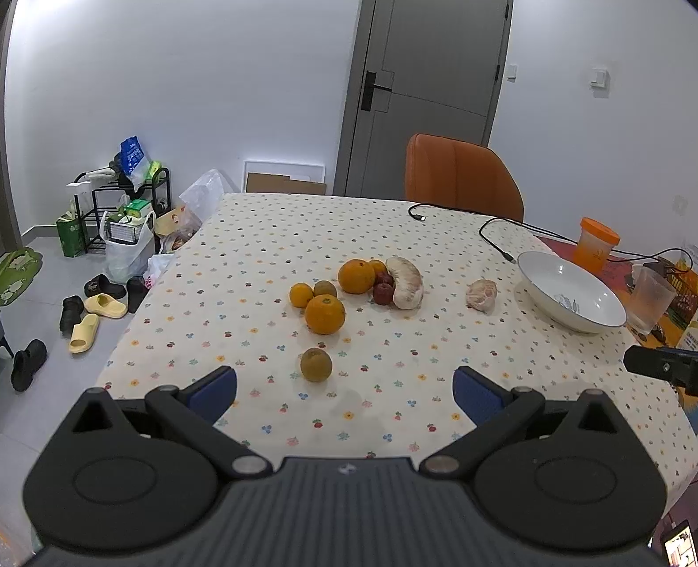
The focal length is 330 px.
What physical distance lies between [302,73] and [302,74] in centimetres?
1.0

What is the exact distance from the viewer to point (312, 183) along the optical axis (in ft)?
5.737

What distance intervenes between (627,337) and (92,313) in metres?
1.817

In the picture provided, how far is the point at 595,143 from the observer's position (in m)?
0.921

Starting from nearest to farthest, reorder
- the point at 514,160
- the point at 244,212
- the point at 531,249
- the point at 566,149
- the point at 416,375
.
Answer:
the point at 416,375 < the point at 244,212 < the point at 531,249 < the point at 566,149 < the point at 514,160

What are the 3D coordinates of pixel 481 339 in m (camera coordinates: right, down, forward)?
(0.144, 0.060, 0.335)

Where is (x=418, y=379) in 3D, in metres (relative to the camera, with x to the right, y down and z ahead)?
(0.062, 0.084, 0.279)

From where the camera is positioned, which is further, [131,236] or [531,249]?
[131,236]

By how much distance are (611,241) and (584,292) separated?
18.8cm

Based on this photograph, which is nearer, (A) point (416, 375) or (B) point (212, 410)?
(B) point (212, 410)

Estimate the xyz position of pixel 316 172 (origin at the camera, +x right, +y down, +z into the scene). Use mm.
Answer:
(-177, -616, 1753)

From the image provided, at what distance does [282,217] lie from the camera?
54.6 centimetres

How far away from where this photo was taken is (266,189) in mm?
1726

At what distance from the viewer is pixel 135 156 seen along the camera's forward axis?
4.725 feet

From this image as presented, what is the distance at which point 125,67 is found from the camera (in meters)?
1.249

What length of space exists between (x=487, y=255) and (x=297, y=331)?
0.372m

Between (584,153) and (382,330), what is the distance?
1264 millimetres

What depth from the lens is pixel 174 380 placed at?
0.233 meters

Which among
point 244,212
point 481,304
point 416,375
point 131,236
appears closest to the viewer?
point 416,375

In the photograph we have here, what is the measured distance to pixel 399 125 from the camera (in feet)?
5.478

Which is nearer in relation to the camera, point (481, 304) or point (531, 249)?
point (481, 304)

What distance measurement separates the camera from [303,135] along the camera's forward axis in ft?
5.452

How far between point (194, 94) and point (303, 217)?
148.2 cm
